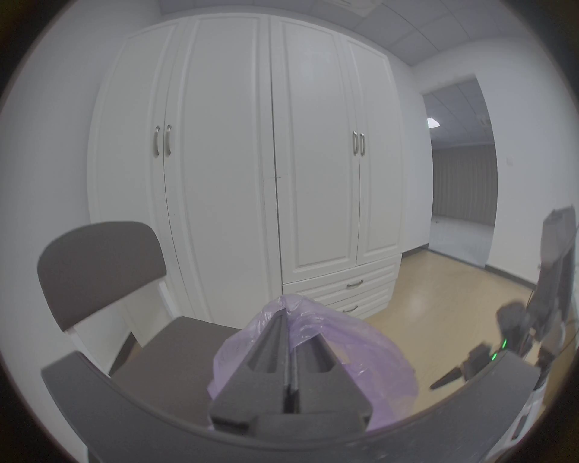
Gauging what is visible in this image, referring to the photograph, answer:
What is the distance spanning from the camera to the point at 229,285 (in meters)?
0.588

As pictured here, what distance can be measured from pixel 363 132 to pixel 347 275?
709mm

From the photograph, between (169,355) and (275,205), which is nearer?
(169,355)

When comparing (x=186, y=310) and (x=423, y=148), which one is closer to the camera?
(x=186, y=310)

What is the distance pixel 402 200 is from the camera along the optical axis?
2.603 ft

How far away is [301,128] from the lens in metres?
0.541

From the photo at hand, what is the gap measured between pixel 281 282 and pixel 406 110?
7.860 feet

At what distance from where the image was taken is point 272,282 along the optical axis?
642 millimetres

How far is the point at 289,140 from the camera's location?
0.539 metres

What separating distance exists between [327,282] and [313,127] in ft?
2.267

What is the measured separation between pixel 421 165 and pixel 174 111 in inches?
98.17

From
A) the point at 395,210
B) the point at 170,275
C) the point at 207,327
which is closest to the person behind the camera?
the point at 207,327

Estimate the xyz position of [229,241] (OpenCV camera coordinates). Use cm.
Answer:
(-22.2, 3.4, 55.3)

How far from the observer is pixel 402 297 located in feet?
3.512

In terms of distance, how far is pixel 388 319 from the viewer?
881 millimetres

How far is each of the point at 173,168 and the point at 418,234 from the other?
102.00 inches

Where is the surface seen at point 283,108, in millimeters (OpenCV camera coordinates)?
(-23, -478, 503)

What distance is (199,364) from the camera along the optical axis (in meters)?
0.281

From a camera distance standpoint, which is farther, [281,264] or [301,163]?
[281,264]

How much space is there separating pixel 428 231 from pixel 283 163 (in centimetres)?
250.5

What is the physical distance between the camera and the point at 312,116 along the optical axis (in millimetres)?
542

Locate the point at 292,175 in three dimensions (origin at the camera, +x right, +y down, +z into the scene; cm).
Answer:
(1.1, -21.6, 57.3)

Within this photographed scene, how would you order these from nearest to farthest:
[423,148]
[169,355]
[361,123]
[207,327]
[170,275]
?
[169,355] < [207,327] < [170,275] < [361,123] < [423,148]
